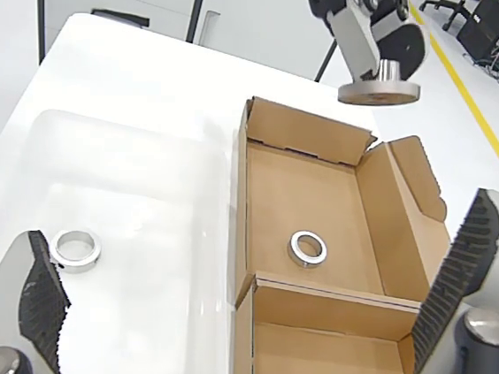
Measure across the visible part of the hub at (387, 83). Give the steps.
Actual size ≈ 4.4 cm
Edges: (349, 83), (414, 83)
Size in pixels = 414 − 349 = 65 px
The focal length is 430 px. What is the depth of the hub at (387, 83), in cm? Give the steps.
Distance from the camera = focal length × actual size / size in pixels = 430 × 4.4 / 65 = 29.1 cm
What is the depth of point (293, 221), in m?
0.58
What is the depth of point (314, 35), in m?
1.10
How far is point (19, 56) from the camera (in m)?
1.78
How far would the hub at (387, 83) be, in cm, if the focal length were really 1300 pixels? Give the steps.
Distance from the camera = focal length × actual size / size in pixels = 1300 × 4.4 / 65 = 88.0 cm
